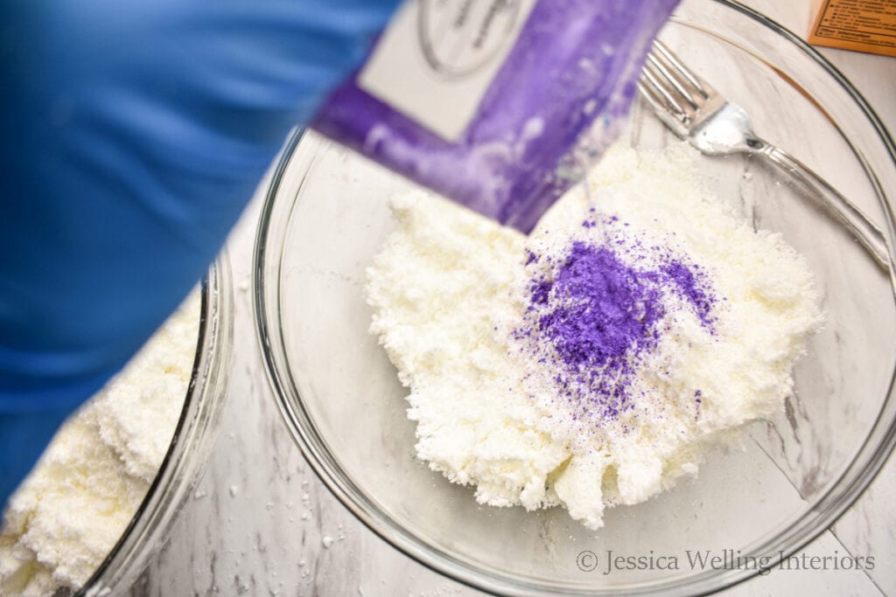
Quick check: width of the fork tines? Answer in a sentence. From the image, the width of the fork tines is estimated at 2.4 centimetres.
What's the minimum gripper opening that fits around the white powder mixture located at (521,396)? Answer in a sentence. Measured across, the white powder mixture located at (521,396) comes to 18.0 centimetres.
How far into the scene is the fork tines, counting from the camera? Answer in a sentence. The fork tines lies at roughly 54.4 centimetres from the camera.
